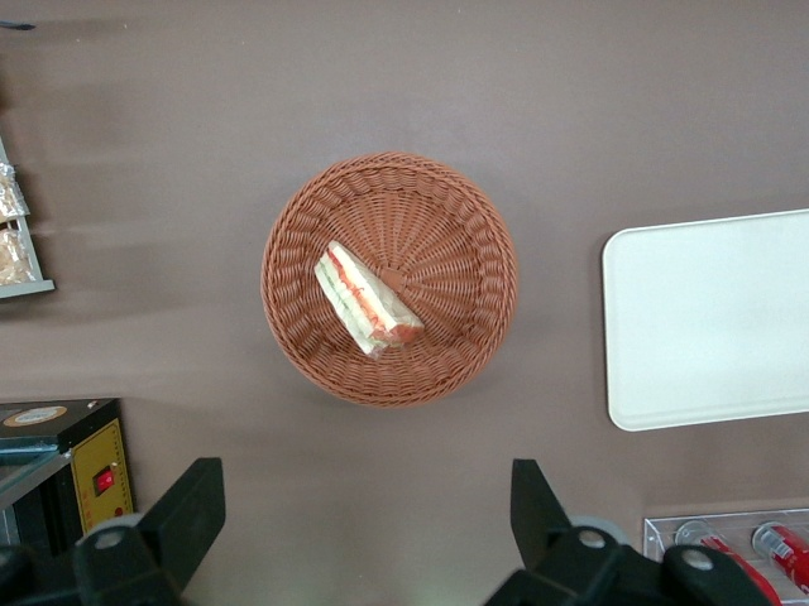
Question: I'd like to know the width of the round reddish-brown wicker basket.
Answer: 29.2 cm

Question: what is distance of the red switch to the camera
Answer: 60.3 cm

Question: i need the depth for the round reddish-brown wicker basket
Answer: 58.6 cm

Question: What's the distance to the sandwich from the camera position?
Answer: 51.9 cm

